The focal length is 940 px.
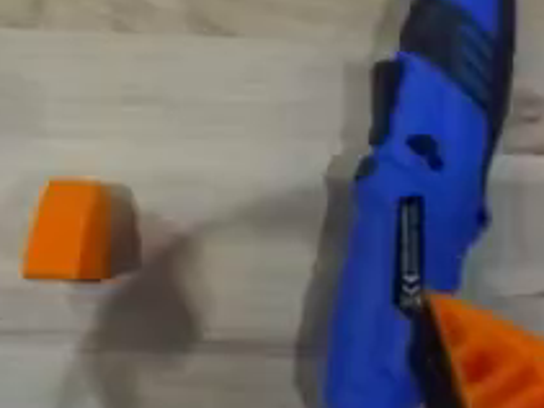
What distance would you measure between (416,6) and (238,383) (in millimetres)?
172

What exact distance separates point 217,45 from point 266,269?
100 mm

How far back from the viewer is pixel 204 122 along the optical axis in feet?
1.353

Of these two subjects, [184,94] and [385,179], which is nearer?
[385,179]

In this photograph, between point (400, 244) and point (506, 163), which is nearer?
point (400, 244)

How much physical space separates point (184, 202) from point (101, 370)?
8.1cm

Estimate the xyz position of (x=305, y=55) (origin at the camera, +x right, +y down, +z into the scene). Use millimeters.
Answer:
(14, -64, 418)

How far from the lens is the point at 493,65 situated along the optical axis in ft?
1.274

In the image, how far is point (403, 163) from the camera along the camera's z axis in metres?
0.378

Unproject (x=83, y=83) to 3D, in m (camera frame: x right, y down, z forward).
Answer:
(-0.082, -0.052, 0.410)

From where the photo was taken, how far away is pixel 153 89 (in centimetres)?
41.2

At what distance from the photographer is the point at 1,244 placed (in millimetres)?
402

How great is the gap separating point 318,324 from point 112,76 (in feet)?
0.459

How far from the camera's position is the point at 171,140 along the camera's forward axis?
1.348 ft

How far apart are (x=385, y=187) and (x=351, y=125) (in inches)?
1.94

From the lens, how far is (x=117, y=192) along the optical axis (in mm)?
407

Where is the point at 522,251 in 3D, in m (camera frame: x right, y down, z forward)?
(0.106, 0.021, 0.418)

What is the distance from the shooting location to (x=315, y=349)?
16.05 inches

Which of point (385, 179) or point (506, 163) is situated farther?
point (506, 163)

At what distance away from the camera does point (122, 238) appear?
0.406m

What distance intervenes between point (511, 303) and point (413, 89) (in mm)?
104
